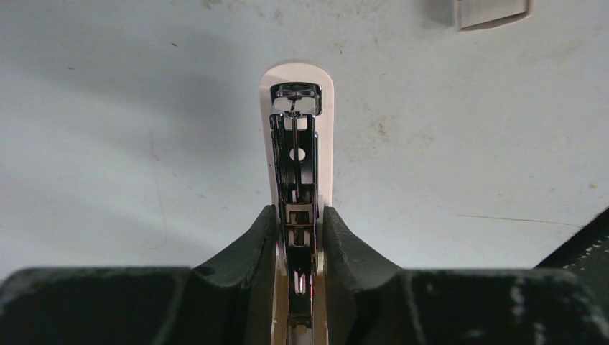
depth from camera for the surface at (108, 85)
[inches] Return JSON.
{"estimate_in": 8.7}
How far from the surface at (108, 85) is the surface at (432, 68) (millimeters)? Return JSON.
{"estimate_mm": 218}
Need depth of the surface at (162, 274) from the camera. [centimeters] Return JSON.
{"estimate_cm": 3.4}
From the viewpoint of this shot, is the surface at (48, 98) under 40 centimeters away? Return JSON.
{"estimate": true}
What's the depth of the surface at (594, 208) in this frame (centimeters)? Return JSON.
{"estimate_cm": 19.2}
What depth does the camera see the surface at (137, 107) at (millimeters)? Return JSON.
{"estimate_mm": 227}
